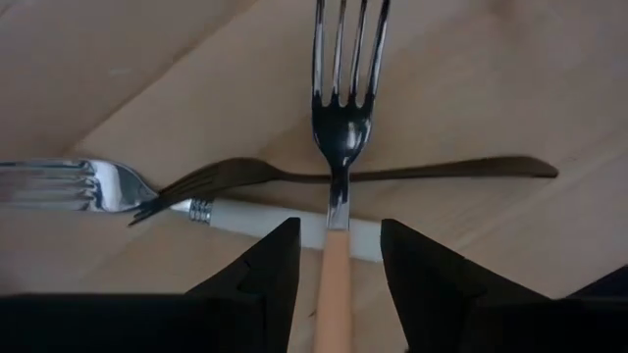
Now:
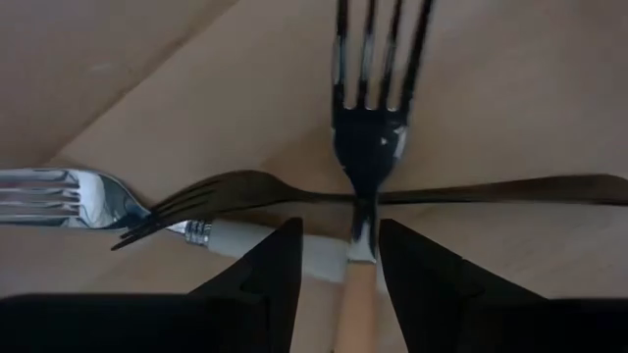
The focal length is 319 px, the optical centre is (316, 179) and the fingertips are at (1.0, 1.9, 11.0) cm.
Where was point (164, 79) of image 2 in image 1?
[172, 82]
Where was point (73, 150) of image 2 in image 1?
[89, 143]
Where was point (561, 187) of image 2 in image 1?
[495, 166]
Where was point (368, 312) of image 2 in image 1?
[346, 279]
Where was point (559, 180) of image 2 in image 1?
[494, 161]
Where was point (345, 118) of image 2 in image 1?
[321, 113]
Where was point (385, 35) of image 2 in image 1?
[351, 48]
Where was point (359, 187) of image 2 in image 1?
[335, 168]
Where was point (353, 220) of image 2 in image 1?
[330, 195]
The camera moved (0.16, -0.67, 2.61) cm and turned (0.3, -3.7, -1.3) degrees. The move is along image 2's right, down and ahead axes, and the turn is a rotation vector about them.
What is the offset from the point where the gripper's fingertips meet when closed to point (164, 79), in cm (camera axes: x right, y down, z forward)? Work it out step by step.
Same point in image 1: (172, 82)
Lens distortion: small
With the camera's turn undone = (172, 82) rotated by (-0.3, 3.7, 1.3) degrees = (198, 83)
Parallax in x = 198 - 164 = 34 px
Pixels from centre = 198 - 316 = -118 px
Depth = (focal length * move right - pixels from centre * move ahead) / parallax = (319 * 0.16 - (-118) * 2.61) / 34 = (51.04 - (-307.98)) / 34 = 359.02 / 34 = 10.6 cm
Right of the camera = (x - centre x) * depth / focal length = (164 - 316) * 10.6 / 319 = -5.1 cm
Down from the camera = (y - centre y) * depth / focal length = (79 - 179) * 10.6 / 319 = -3.3 cm
From the fingertips = (right, down, depth) - fingertips = (-5.1, -3.3, 10.6) - (1.0, 1.9, 11.0) = (-6.1, -5.2, -0.4) cm
If I closed now, would that point be between the fingertips? no
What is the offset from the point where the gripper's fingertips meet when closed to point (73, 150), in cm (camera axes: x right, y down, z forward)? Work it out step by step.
Same point in image 1: (89, 143)
Lens distortion: small
With the camera's turn undone = (89, 143) rotated by (-0.3, 3.7, 1.3) degrees = (120, 141)
Parallax in x = 120 - 73 = 47 px
Pixels from centre = 120 - 316 = -196 px
Depth = (focal length * move right - pixels from centre * move ahead) / parallax = (319 * 0.16 - (-196) * 2.61) / 47 = (51.04 - (-511.56)) / 47 = 562.6 / 47 = 12.0 cm
Right of the camera: about -9.3 cm
Down from the camera: about -1.1 cm
From the fingertips = (right, down, depth) - fingertips = (-9.3, -1.1, 12.0) - (1.0, 1.9, 11.0) = (-10.3, -3.0, 1.0) cm
If I closed now, would that point be between the fingertips? no
